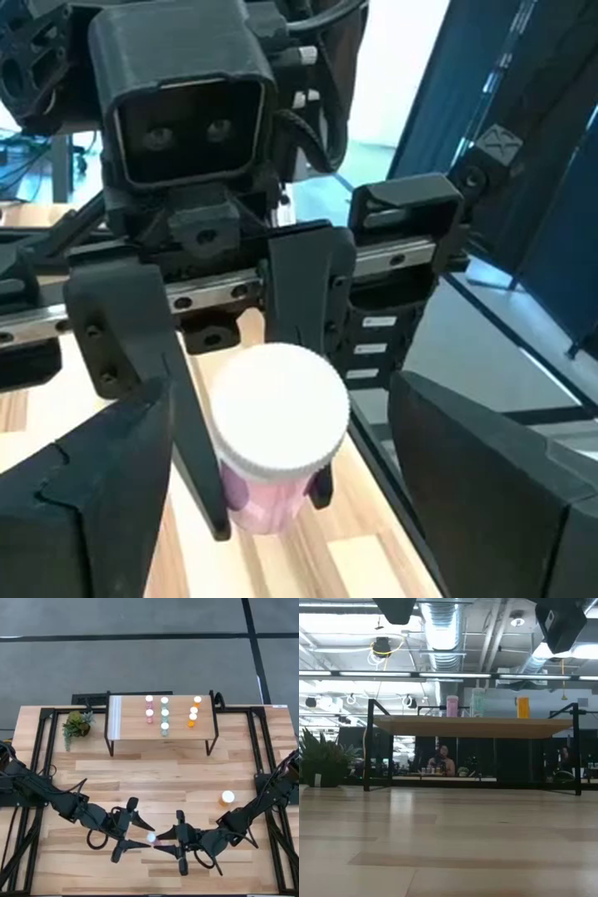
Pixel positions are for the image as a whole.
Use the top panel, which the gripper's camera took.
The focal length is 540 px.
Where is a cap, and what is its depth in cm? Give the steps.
Pixel: (274, 407)
Opposite edges: (211, 412), (347, 412)
Apparent size = 347 − 211 = 136 px
Real size ≈ 2.6 cm
Depth = focal length × real size ÷ apparent size = 540 × 2.6 ÷ 136 = 10.3 cm
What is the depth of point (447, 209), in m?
0.193
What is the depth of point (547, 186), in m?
2.411
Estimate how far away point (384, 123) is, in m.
3.621
